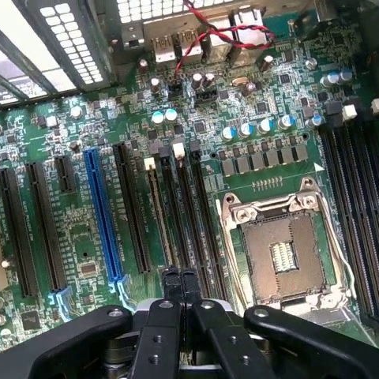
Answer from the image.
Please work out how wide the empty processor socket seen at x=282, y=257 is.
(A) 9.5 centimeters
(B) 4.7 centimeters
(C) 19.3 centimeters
(B) 4.7 centimeters
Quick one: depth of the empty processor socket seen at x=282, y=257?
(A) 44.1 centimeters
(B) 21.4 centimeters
(B) 21.4 centimeters
